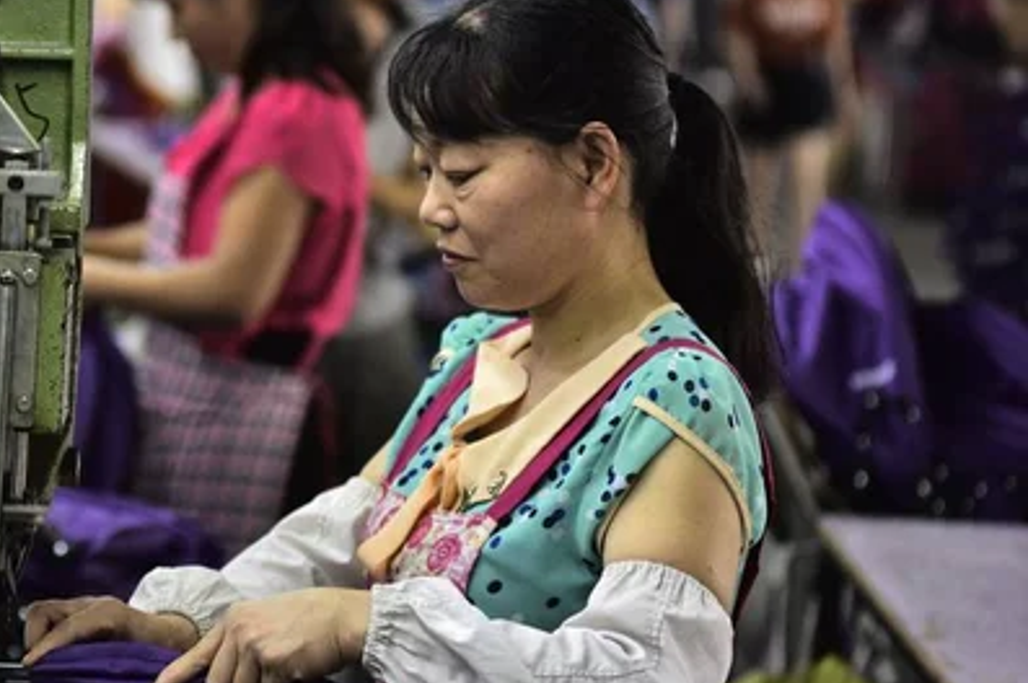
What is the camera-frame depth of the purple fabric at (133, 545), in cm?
309.0
